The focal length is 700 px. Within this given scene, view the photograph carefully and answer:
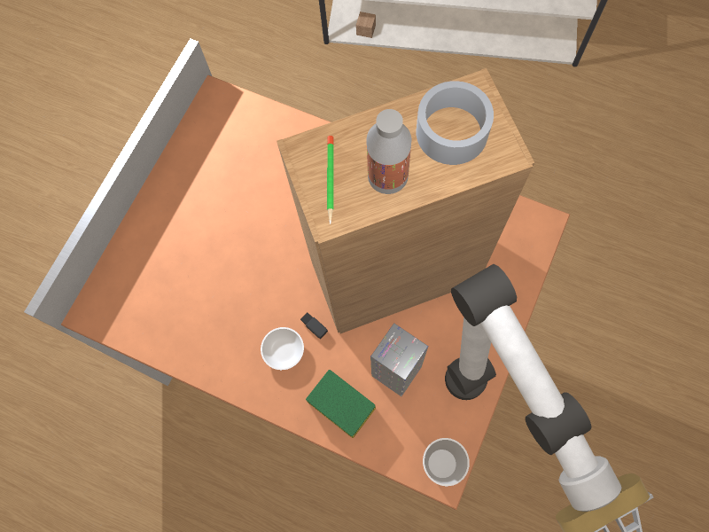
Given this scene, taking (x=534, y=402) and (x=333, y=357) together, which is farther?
(x=333, y=357)

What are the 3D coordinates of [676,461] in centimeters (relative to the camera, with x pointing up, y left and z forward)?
(-56.2, -92.7, 200.3)

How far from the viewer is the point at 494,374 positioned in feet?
4.03

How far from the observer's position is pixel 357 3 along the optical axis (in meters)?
2.52

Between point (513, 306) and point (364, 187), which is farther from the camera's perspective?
point (513, 306)

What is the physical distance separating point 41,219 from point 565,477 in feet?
6.40

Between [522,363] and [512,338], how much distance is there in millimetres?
36

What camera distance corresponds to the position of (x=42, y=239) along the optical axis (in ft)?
7.50

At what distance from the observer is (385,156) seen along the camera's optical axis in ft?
2.63

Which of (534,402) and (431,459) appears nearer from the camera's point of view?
(534,402)

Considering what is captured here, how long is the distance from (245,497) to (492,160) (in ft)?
4.77

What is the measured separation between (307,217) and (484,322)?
27.0 centimetres

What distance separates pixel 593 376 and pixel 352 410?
1.08 metres

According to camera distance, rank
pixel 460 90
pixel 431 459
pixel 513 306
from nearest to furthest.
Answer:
1. pixel 460 90
2. pixel 431 459
3. pixel 513 306

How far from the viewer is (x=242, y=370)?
4.450 feet

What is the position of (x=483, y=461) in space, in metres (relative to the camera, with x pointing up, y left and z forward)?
(-0.567, -0.374, 2.021)

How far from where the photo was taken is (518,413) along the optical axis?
2060mm

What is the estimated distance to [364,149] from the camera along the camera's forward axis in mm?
919

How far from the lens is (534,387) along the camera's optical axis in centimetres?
92.0

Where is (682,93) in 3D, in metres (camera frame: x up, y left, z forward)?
(0.588, -1.119, 2.374)

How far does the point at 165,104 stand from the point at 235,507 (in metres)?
1.17

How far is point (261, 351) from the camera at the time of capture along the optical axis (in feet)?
4.41

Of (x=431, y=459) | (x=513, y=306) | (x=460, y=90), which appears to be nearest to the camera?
(x=460, y=90)
